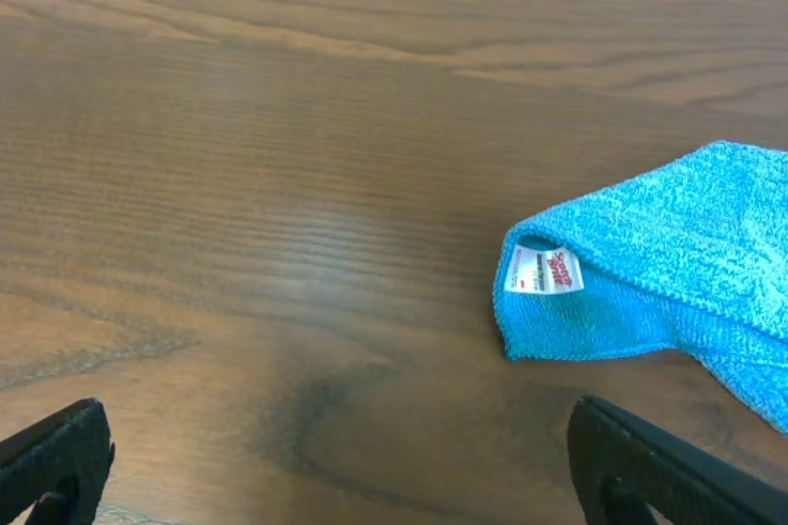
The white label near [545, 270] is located 14.0 centimetres from the end effector's fingertips.
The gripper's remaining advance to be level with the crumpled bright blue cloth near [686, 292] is 8.5 centimetres.
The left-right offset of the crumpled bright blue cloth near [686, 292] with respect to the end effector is 13.4 centimetres to the right.
